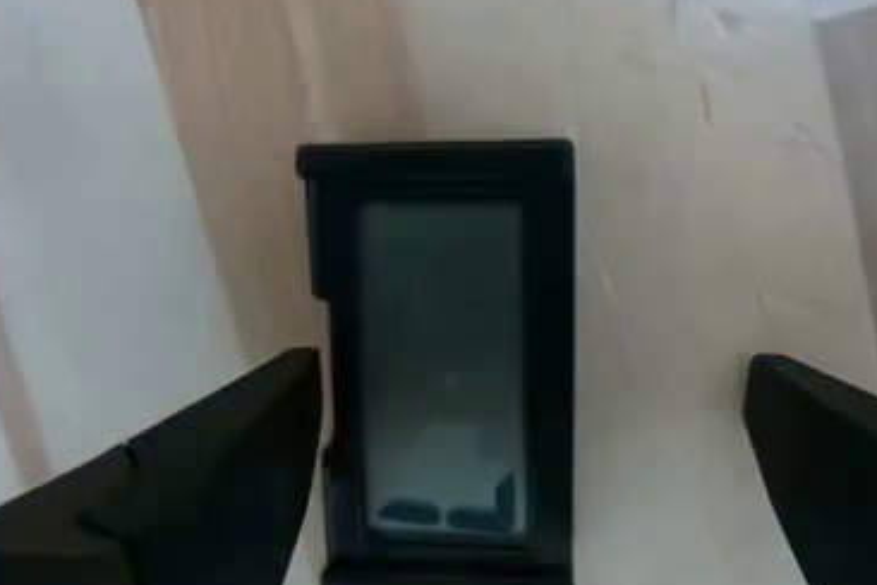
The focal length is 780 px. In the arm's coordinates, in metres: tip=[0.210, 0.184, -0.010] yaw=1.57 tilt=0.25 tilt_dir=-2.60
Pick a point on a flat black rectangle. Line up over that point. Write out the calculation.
Flat black rectangle: at (434, 372)
Where the gripper would land: (539, 384)
Gap right in the picture: about -0.014 m
Gap up in the picture: about 0.002 m
Picture right, in the arm's axes = (cos(yaw), sin(yaw)) = (cos(1.57), sin(1.57)) = (0.001, 1.000)
Picture up, in the arm's axes = (-sin(yaw), cos(yaw)) = (-1.000, 0.001)
Move = gap right * picture right + gap up * picture up = -0.014 * (0.001, 1.000) + 0.002 * (-1.000, 0.001) = (-0.002, -0.014) m
New position = tip + move = (0.210, 0.184) + (-0.002, -0.014) = (0.208, 0.170) m
Distance to move = sqrt((-0.002)^2 + (-0.014)^2) = 0.014 m
Lined up already (within 0.02 m)? 0.014 < 0.02, so yes
